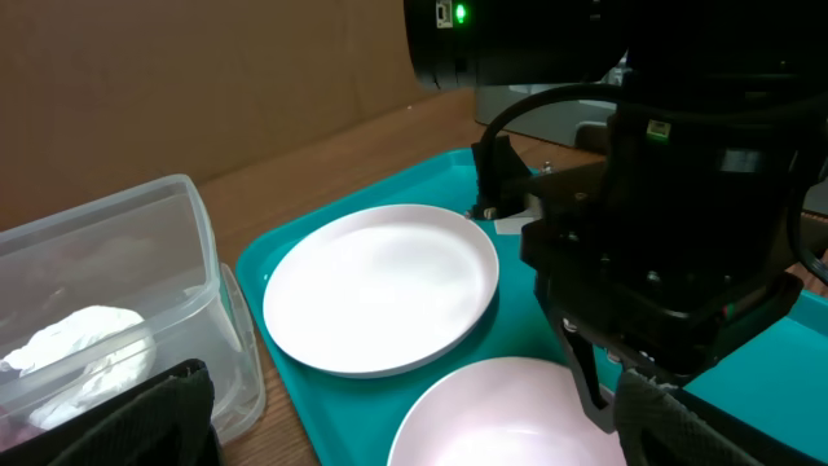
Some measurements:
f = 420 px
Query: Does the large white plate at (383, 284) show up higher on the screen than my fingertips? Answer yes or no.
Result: Yes.
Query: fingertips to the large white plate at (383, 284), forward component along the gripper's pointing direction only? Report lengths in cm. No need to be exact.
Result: Roughly 22 centimetres.
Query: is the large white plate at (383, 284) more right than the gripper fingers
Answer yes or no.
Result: No.
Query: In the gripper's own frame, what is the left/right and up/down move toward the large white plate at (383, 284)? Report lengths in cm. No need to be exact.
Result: 3 centimetres left, 12 centimetres down.
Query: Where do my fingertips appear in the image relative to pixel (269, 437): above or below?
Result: Above.
